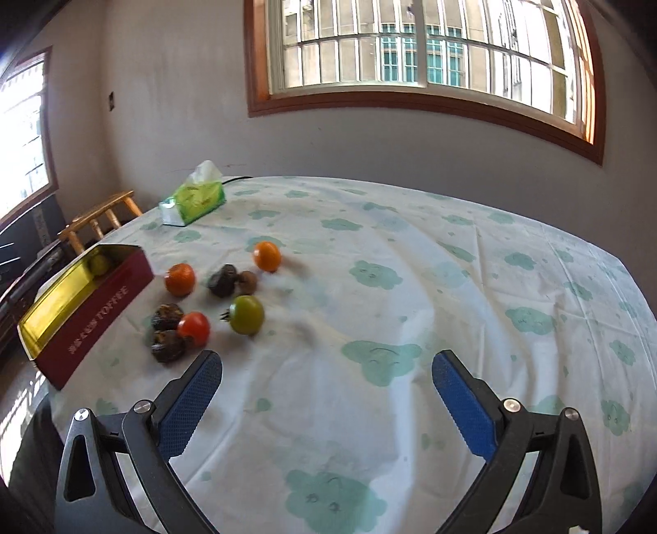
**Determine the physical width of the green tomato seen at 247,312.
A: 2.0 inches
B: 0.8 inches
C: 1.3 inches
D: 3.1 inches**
C: 1.3 inches

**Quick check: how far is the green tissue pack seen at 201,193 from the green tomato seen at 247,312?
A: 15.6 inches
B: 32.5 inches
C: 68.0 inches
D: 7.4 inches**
A: 15.6 inches

